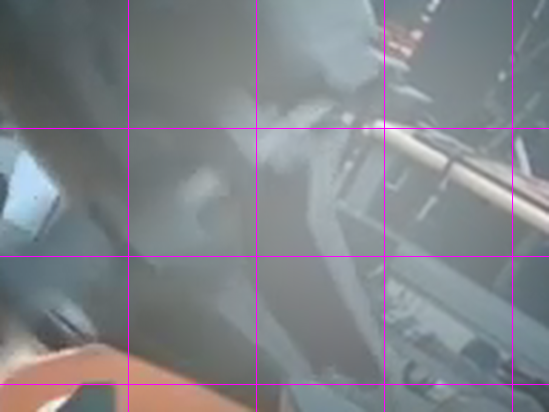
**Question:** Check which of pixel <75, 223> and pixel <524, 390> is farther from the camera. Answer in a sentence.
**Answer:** In terms of distance to the camera, between pixel <75, 223> and pixel <524, 390> the larger belongs to pixel <524, 390>.

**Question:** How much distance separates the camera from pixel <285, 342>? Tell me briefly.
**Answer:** The camera depth at pixel <285, 342> is 0.281 meters.

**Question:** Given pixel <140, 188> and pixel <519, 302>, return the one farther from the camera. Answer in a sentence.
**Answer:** Of the pair pixel <140, 188> and pixel <519, 302>, the one farther out is pixel <519, 302>.

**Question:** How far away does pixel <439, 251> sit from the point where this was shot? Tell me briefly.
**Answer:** The camera depth at pixel <439, 251> is 2.877 meters.

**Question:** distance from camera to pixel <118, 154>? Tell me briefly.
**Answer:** The depth of pixel <118, 154> is 0.241 meters.

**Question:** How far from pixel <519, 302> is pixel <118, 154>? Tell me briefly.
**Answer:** The distance separating pixel <118, 154> and pixel <519, 302> is roughly 2.742 meters.

